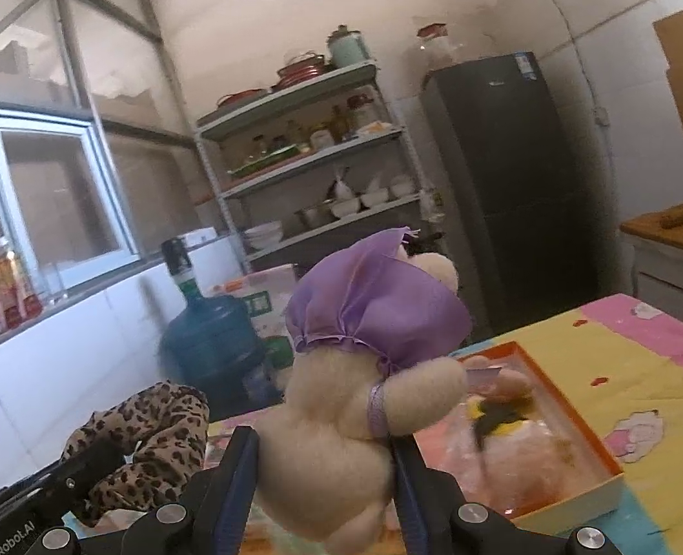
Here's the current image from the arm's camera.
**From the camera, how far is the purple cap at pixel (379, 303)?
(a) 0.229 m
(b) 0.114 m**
b

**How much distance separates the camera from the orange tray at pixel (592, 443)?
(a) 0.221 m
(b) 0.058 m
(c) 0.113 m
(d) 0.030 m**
a

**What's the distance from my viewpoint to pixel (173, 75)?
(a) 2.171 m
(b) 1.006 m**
a

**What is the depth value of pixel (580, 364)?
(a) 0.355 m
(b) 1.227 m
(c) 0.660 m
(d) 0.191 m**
a

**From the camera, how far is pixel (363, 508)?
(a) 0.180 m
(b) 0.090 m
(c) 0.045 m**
b

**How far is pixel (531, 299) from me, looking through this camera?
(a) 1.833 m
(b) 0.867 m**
a

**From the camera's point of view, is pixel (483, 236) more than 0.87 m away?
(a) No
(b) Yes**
b

